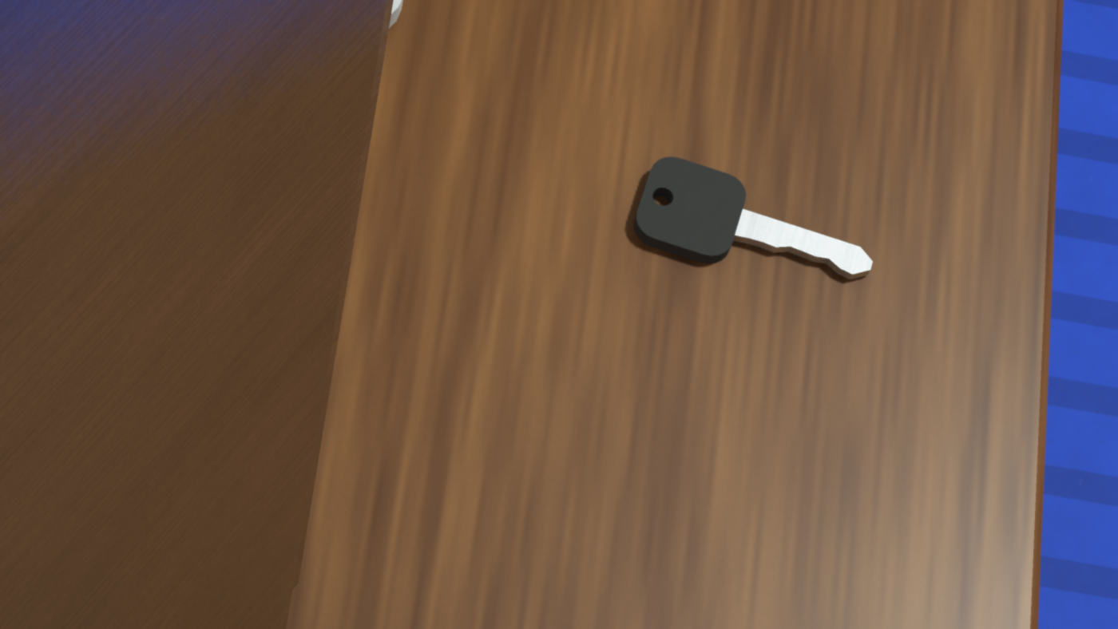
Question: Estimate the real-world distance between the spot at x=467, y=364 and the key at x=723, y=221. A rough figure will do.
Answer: The 3D distance between the spot at x=467, y=364 and the key at x=723, y=221 comes to 58 millimetres.

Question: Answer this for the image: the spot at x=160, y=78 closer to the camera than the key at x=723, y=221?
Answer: yes

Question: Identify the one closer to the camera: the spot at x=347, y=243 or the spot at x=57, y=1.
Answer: Of the spot at x=347, y=243 and the spot at x=57, y=1, the lower depth value goes to the spot at x=57, y=1.

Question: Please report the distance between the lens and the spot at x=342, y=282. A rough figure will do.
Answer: The z-distance from the camera to the spot at x=342, y=282 is 419 millimetres.

